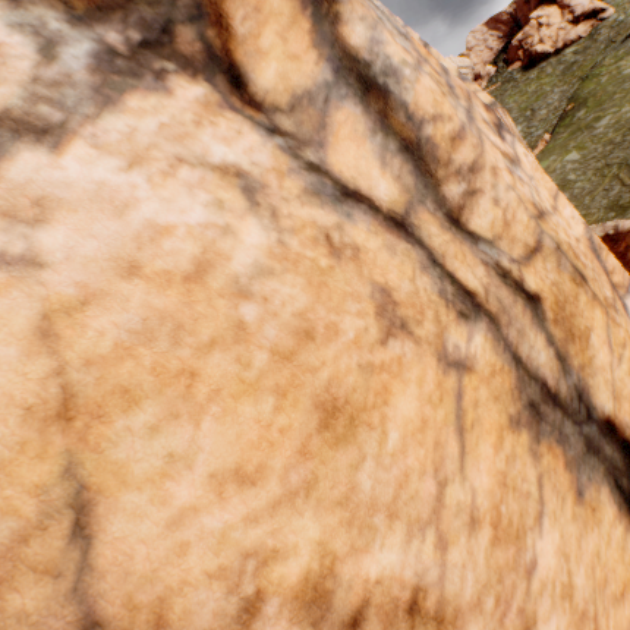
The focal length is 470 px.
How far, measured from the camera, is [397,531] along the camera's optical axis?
3367mm

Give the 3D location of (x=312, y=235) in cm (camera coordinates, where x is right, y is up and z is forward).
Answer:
(0, 65, 376)

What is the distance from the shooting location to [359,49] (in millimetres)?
4732

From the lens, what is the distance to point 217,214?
337cm

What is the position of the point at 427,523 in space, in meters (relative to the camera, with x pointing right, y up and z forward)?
(0.85, -1.54, 3.53)

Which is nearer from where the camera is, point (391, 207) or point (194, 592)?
point (194, 592)

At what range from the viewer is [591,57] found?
1947 inches

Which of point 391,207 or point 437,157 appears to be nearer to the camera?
point 391,207

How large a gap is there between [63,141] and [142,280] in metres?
1.04

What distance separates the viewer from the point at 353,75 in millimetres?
4650

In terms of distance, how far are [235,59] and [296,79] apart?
1.93 ft

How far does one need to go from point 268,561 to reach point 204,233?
206 cm

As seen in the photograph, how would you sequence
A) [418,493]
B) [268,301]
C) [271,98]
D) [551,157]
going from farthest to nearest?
[551,157]
[271,98]
[418,493]
[268,301]

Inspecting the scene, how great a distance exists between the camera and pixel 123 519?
8.10ft

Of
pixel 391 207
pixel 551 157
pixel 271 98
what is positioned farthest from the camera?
pixel 551 157

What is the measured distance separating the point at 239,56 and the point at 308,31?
864 millimetres

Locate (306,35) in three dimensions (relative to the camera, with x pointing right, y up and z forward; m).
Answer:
(-0.07, 2.75, 4.45)

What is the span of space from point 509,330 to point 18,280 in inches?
162

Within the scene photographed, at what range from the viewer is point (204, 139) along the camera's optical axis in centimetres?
363

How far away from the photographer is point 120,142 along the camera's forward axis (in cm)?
323

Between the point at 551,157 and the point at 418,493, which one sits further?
the point at 551,157

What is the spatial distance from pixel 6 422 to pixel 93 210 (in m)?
1.26

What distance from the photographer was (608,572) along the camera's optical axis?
477 cm
